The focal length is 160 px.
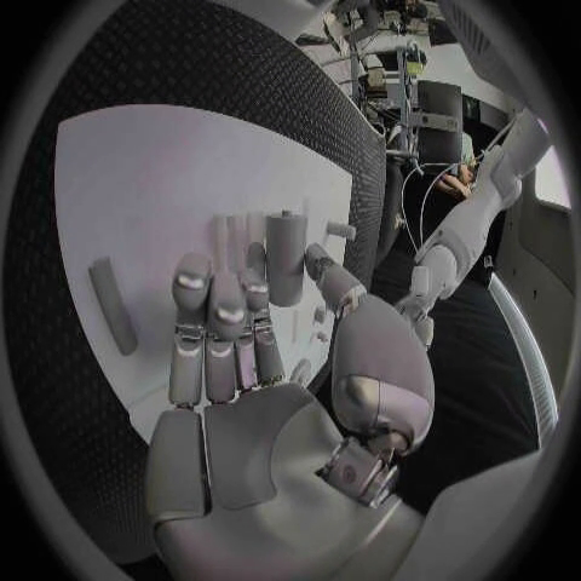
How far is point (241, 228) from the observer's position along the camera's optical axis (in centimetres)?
13.5

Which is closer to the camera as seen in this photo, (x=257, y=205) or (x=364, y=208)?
(x=257, y=205)

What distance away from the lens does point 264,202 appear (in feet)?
0.482

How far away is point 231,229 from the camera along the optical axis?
5.07 inches

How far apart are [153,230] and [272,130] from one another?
0.425 ft

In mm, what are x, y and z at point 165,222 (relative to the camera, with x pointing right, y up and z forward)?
(-82, 37, 88)

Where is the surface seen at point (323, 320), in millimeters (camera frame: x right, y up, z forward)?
(64, -41, 270)

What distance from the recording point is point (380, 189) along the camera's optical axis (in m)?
0.492

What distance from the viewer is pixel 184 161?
85 mm

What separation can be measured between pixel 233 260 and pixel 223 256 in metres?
0.010

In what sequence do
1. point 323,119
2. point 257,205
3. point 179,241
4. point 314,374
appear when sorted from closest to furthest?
1. point 179,241
2. point 257,205
3. point 323,119
4. point 314,374

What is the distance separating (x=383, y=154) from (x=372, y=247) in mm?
284

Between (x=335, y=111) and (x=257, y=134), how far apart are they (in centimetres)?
17.8

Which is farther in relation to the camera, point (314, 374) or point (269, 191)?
point (314, 374)

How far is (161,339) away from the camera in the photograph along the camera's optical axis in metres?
0.103

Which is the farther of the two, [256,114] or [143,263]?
[256,114]

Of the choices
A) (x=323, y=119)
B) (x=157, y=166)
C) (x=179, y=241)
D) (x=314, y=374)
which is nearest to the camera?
(x=157, y=166)

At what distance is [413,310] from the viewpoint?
29.8 cm

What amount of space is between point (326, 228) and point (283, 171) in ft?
0.371

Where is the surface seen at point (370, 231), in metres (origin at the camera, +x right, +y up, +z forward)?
(0.284, 0.157, 0.490)

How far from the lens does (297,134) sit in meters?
0.154

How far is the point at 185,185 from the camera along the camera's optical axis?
9.2cm

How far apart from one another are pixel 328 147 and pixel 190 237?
0.219 m
